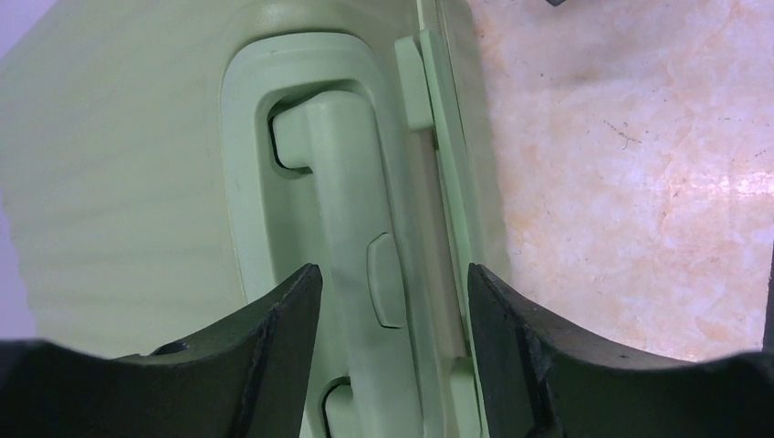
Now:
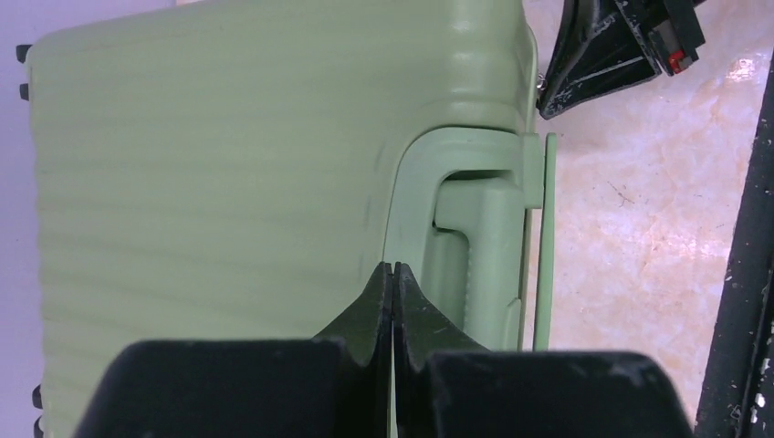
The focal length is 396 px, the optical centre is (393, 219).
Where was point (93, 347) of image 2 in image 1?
hidden
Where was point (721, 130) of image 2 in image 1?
[747, 27]
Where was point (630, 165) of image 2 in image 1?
[629, 96]
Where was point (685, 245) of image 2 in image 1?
[715, 184]
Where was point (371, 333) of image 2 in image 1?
on the gripper
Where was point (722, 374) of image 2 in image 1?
out of view
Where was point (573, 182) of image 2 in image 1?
[563, 128]
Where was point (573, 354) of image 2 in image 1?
on the gripper
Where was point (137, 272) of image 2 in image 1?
[87, 290]
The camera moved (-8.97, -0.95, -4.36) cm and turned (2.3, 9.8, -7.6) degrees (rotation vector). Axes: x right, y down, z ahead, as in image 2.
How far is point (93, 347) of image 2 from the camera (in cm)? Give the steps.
Match in image 1: hidden, so can't triangulate
Estimated depth ≈ 31.5 cm
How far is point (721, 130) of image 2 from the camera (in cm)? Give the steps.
Match in image 1: (747, 27)
Lens distortion: small
Corrected for the turn = (747, 27) rotated by (-2.3, -9.8, 7.6) degrees = (654, 106)
Shift in x = 654 - 721 = -67 px
Pixels from centre = 654 - 393 = 261 px
Depth = (focal length · move right - pixels from centre · move ahead) / shift = (396 · (-8.97) - 261 · (-4.36)) / (-67) = (-3552.12 - (-1137.96)) / (-67) = -2414.16 / (-67) = 36.0 cm
